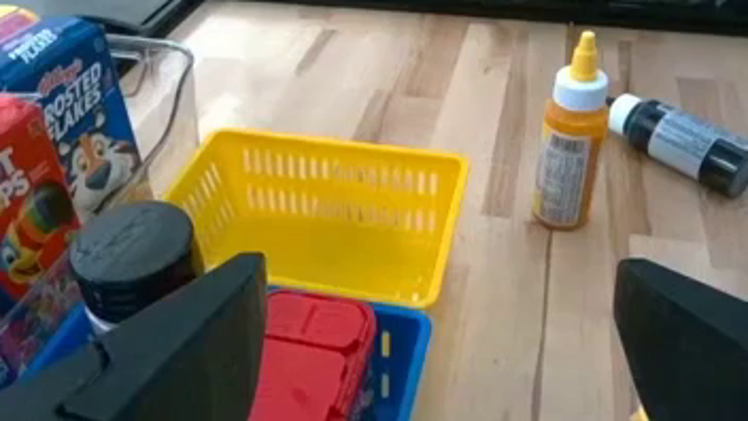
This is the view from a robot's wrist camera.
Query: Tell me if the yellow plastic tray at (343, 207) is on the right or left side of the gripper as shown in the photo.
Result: left
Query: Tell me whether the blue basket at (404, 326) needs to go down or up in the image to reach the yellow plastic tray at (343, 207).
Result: up
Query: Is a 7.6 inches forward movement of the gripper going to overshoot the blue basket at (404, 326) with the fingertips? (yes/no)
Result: yes
